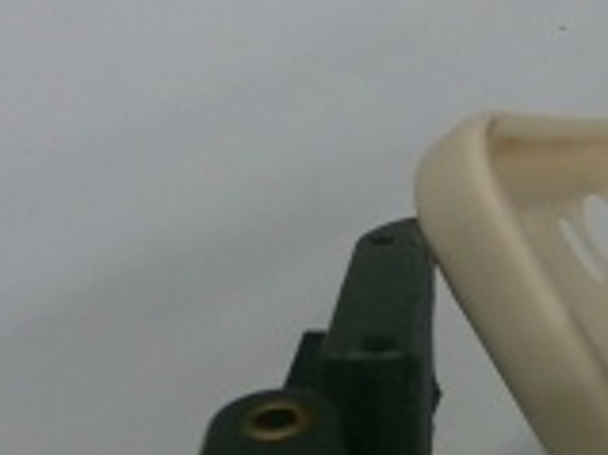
distance from camera to the phone case @ column 521, row 288?
Answer: approximately 85 mm
i need the depth for pixel column 357, row 219
Answer: approximately 251 mm
What's the as-the-crow-flies distance from the phone case @ column 521, row 288 to pixel column 269, row 216?
Answer: approximately 170 mm
How far is pixel column 269, row 216 from where the picture was taken?
Answer: approximately 251 mm
Give the depth of pixel column 154, row 411 relative to the camera.
Answer: approximately 220 mm
